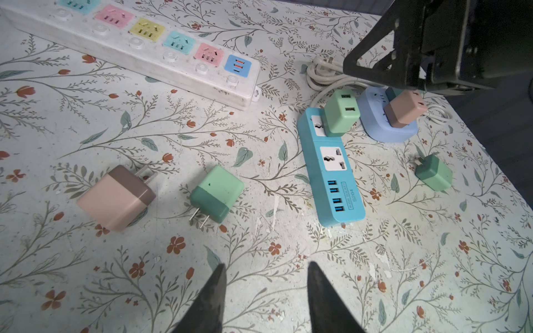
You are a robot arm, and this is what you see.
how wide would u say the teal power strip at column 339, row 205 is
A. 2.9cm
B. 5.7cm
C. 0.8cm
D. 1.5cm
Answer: B
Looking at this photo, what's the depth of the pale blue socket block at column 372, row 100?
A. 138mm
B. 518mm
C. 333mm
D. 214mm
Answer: C
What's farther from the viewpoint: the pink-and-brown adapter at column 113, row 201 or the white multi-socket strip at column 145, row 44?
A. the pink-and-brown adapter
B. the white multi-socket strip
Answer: B
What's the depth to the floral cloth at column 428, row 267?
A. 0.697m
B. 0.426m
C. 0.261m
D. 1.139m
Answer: C
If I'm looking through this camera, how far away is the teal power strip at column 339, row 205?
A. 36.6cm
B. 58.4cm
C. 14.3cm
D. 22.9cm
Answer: D
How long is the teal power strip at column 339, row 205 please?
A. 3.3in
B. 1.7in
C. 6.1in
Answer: C
